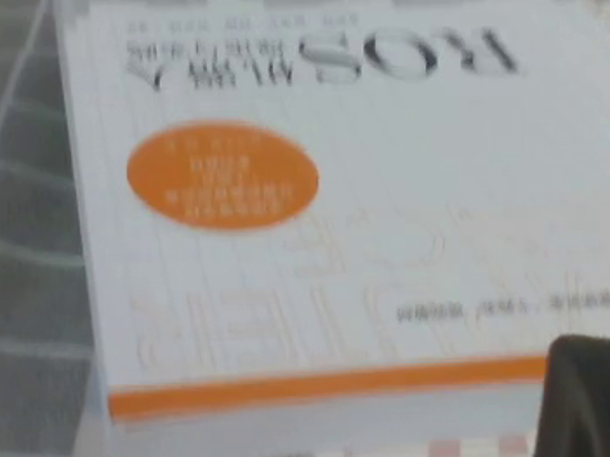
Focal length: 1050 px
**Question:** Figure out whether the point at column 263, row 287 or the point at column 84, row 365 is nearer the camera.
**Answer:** the point at column 263, row 287

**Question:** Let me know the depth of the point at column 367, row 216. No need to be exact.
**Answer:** 0.28 metres

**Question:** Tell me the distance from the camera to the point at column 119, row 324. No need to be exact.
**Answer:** 0.24 metres

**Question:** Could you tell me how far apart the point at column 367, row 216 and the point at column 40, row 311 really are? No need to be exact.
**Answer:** 0.10 metres

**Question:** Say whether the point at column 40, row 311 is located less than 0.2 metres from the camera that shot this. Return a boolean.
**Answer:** false

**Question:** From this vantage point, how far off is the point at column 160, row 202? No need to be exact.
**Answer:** 0.27 metres

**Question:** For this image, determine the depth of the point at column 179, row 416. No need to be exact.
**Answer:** 0.22 metres

